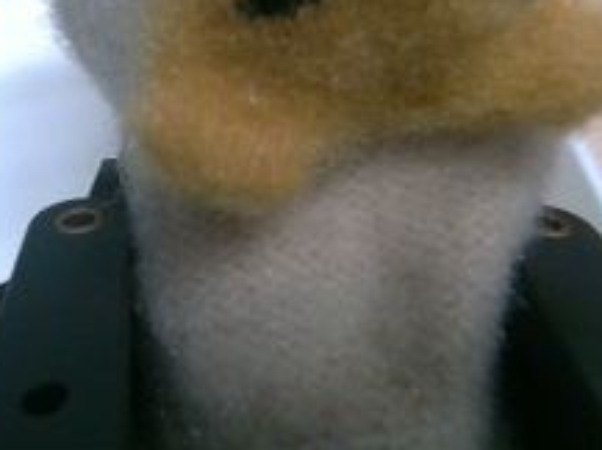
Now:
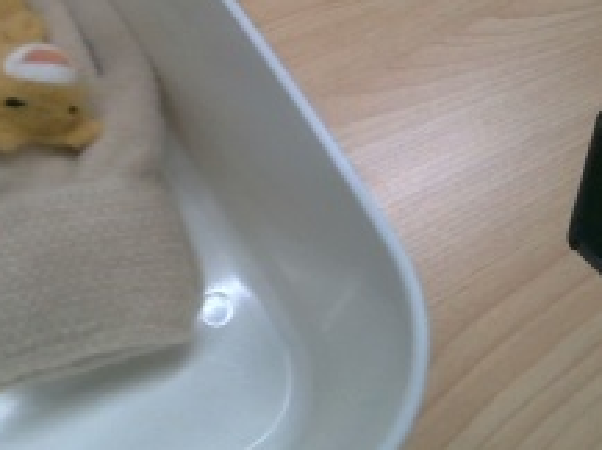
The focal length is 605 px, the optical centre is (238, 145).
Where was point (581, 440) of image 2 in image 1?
out of view
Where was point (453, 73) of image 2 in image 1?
out of view
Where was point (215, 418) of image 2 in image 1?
out of view
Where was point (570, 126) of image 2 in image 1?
out of view
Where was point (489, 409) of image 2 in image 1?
out of view
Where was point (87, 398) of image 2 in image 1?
out of view
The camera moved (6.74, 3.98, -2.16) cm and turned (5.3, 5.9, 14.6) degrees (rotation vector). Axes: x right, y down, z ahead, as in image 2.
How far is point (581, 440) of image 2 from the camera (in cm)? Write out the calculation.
Same point in image 1: out of view, so can't triangulate
Depth by eye ≈ 20.1 cm
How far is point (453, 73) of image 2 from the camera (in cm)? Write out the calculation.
Same point in image 1: out of view, so can't triangulate
Depth by eye ≈ 27.1 cm
